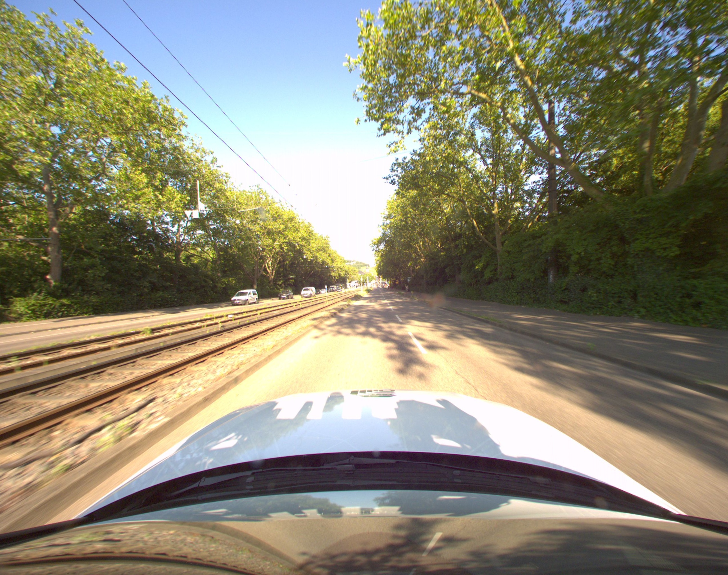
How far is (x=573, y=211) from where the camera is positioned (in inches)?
551

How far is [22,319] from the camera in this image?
52.3ft

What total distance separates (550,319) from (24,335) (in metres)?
23.1

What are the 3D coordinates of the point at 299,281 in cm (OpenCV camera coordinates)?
(-1828, -120, 7140)

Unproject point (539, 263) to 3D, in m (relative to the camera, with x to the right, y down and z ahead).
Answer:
(9.58, -1.22, 15.26)

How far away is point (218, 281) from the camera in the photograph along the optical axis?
39.3 m

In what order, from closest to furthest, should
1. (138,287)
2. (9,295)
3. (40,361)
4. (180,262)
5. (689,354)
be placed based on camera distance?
1. (689,354)
2. (40,361)
3. (9,295)
4. (138,287)
5. (180,262)

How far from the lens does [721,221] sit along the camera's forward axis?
7.13 m

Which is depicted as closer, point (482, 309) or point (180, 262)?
point (482, 309)

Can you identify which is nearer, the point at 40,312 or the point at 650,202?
the point at 650,202

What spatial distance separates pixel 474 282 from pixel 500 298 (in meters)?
6.05

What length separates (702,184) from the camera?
6.96 meters

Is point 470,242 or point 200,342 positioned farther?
point 470,242

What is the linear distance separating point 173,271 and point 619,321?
33.2 meters

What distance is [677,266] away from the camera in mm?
8970

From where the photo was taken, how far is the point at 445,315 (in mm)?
15298

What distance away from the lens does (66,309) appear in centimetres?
1808

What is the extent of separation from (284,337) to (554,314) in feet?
37.3

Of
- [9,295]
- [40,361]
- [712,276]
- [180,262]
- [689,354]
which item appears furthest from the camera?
[180,262]

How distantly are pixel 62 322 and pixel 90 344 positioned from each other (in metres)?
13.3

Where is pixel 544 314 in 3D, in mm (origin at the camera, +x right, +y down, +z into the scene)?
(7878, 1258, 12256)

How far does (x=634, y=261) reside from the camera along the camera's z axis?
952 centimetres

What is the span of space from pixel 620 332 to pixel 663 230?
417 cm
